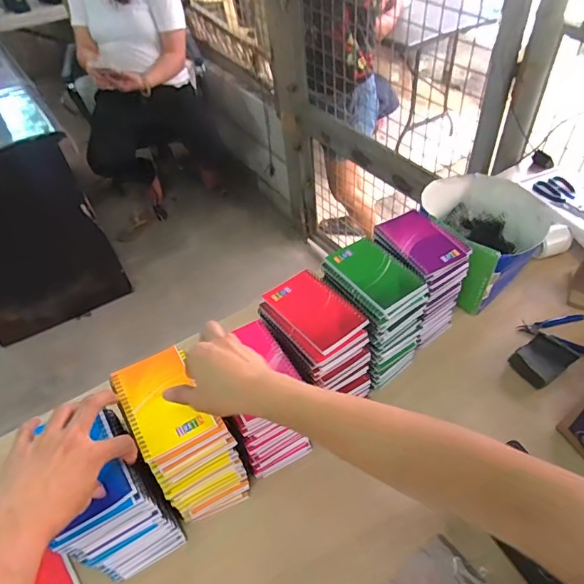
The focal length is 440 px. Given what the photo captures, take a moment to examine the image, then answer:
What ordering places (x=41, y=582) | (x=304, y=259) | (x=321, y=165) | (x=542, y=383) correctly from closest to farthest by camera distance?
(x=41, y=582) < (x=542, y=383) < (x=321, y=165) < (x=304, y=259)

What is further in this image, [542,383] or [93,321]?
[93,321]

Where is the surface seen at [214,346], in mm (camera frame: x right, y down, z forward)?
(-73, 55, 436)

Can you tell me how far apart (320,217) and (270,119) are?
602mm

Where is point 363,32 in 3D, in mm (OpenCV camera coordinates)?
(273, -942, 1726)

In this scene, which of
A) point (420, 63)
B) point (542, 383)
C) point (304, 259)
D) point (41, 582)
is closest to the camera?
point (41, 582)

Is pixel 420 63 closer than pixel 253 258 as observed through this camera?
Yes

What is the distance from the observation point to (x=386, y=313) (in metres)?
0.620

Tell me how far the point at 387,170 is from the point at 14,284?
1743 millimetres

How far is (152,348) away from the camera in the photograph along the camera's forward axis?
2.150 m

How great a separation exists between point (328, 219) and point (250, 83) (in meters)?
0.932

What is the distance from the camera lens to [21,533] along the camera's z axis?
0.340 metres

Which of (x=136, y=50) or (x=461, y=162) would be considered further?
(x=136, y=50)

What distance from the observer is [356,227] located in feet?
7.616

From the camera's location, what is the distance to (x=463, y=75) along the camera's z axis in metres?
1.314

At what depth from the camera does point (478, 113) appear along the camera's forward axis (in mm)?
1319

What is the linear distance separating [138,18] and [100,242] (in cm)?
111.8

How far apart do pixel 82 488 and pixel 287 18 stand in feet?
6.717

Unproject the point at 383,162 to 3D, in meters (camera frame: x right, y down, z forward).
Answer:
(0.369, -0.501, 1.778)

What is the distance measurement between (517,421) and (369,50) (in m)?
1.558

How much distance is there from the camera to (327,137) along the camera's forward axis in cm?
205.6

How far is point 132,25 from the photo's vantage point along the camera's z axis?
7.996 feet

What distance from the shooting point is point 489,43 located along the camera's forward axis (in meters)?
1.187
